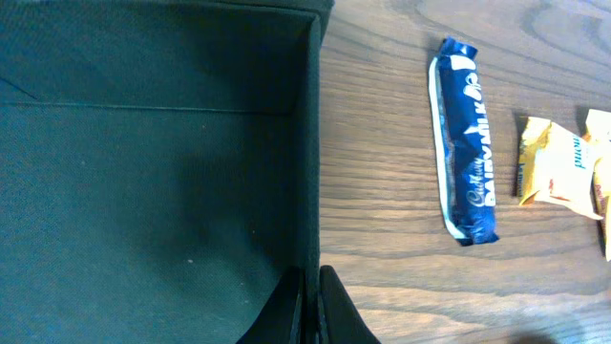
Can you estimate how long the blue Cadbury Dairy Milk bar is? 0.155 m.
